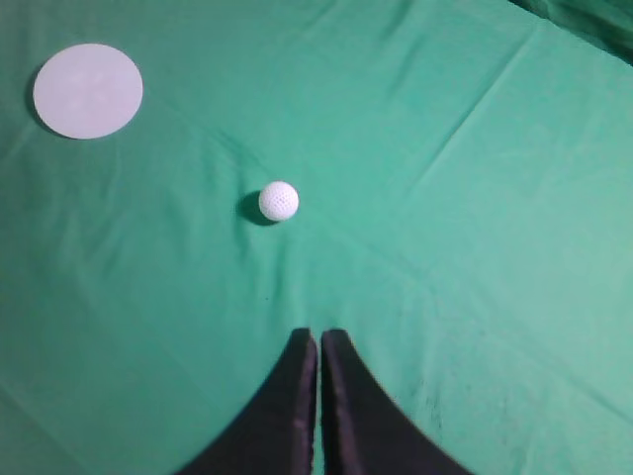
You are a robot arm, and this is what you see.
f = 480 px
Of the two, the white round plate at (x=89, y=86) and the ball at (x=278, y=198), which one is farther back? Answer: It would be the white round plate.
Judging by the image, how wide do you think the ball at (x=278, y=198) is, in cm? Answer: About 3.8 cm, judging by the image.
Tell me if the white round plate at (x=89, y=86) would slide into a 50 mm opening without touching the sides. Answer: No.
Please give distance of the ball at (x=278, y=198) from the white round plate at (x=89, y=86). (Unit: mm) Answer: Somewhere around 280 mm.
